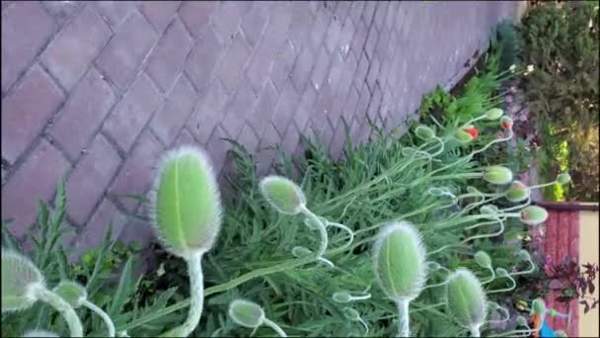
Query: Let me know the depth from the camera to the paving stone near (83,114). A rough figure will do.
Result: 210cm
